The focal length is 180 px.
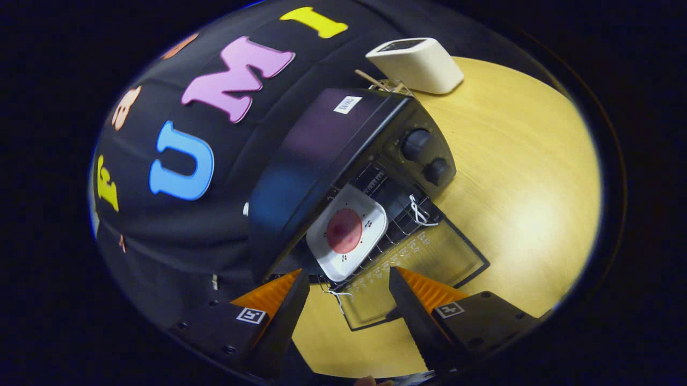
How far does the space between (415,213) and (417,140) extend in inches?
4.85

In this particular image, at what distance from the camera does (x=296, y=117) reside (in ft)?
1.832

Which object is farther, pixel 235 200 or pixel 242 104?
pixel 235 200

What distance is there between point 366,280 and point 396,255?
8.7 centimetres

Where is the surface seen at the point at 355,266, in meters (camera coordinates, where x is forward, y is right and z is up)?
(0.244, 0.010, -0.113)

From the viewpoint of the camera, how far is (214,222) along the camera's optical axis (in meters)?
0.644

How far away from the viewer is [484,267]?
183 mm

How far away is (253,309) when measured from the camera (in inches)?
2.90

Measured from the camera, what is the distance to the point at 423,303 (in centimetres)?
8.2

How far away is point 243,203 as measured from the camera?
674 mm

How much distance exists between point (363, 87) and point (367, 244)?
67.7 cm

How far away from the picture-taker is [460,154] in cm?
26.5

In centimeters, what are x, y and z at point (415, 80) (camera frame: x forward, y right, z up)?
(30.5, 16.2, 33.3)

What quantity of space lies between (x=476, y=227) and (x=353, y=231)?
197 millimetres

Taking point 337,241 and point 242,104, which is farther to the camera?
point 242,104

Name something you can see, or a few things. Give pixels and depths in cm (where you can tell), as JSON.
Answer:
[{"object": "lowered glass door", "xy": [424, 262]}, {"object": "toaster oven", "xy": [343, 161], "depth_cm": 14.9}, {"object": "plate", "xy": [348, 232], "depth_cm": 27.6}]

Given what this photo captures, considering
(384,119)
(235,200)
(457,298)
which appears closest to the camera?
(457,298)

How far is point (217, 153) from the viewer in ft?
1.641
